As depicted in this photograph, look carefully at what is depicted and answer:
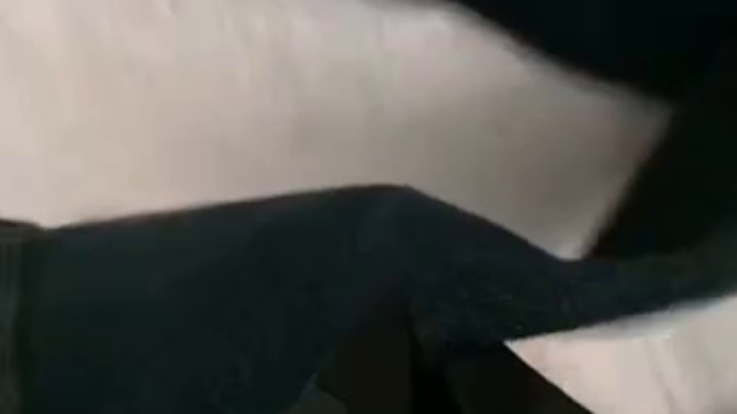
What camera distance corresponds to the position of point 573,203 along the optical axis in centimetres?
33.1

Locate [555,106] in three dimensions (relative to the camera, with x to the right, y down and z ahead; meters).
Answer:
(0.083, -0.045, 0.321)

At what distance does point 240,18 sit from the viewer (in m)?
0.306

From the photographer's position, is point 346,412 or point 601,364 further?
point 601,364

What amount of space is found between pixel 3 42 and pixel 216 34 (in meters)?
0.093

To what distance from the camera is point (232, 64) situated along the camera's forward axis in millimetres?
310

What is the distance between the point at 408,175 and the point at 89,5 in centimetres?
15.8

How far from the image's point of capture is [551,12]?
30.9cm

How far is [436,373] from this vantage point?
0.082 metres

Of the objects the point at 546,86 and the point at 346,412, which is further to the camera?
the point at 546,86

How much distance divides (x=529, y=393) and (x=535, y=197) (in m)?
0.264

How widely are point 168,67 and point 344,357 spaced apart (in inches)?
10.06

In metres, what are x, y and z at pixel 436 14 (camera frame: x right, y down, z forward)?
(0.029, -0.084, 0.311)

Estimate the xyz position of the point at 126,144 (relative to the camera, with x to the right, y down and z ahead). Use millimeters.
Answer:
(-108, -28, 312)

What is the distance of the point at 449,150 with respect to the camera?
0.323 m

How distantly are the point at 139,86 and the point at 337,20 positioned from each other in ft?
0.300

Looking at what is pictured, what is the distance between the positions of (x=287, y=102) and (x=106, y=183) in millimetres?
89

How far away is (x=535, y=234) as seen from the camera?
0.332m

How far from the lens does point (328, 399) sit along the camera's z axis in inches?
2.74

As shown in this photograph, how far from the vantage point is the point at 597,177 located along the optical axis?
329 mm

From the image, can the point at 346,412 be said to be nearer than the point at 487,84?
Yes
